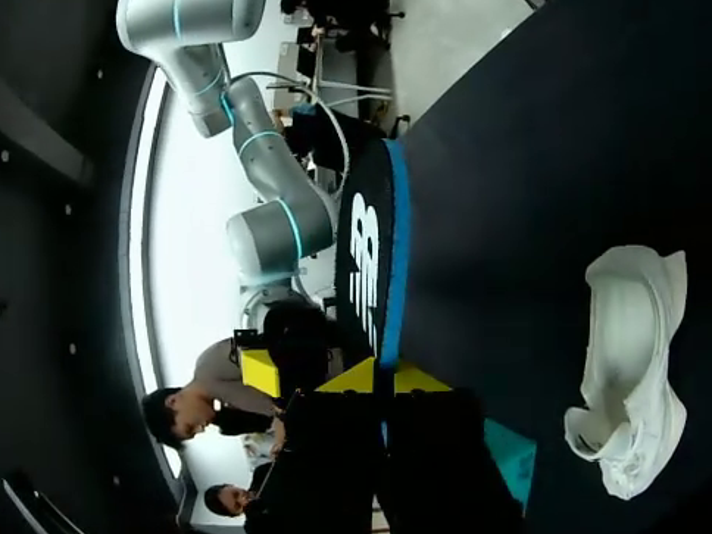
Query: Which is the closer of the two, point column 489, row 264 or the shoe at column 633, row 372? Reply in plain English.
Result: Of point column 489, row 264 and the shoe at column 633, row 372, the one in front from the camera's view is the shoe at column 633, row 372.
